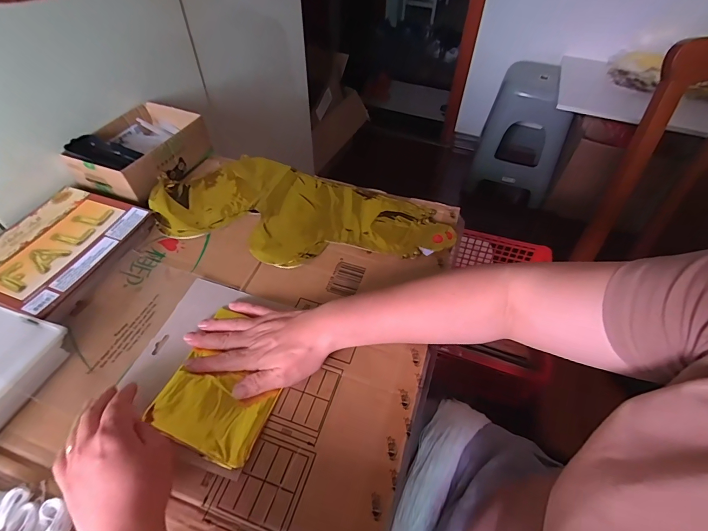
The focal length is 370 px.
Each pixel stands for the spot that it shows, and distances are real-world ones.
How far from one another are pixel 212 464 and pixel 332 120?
5.935 ft

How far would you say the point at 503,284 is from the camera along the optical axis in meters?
0.360

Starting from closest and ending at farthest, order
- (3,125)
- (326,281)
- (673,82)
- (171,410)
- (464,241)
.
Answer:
(171,410)
(326,281)
(3,125)
(673,82)
(464,241)

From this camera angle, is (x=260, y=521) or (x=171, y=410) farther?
(x=171, y=410)

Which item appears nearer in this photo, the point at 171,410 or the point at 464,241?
the point at 171,410

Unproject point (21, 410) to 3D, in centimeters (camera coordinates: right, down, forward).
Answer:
(-34.1, 14.9, 38.1)

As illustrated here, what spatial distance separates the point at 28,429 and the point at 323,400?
11.64 inches

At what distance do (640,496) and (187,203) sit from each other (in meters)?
0.618

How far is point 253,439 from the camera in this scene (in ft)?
1.210

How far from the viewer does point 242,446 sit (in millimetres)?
363

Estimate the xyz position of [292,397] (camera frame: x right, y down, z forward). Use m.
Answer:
(-0.067, 0.143, 0.399)

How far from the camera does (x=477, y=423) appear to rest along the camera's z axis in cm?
59.4

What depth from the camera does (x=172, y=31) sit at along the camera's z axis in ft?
2.309

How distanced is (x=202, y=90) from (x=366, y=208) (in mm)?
504

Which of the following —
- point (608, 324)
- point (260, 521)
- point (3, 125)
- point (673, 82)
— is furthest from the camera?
point (673, 82)

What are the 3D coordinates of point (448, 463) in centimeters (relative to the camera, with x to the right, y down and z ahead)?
(13.8, 28.8, 53.8)

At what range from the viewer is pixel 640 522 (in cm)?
20.9

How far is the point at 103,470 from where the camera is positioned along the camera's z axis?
0.279 m

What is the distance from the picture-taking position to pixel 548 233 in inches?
85.27

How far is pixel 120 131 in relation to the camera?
63.5 cm

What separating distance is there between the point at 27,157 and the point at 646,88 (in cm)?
226.5

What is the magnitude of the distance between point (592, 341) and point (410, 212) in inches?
13.18

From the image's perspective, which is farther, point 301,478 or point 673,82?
point 673,82
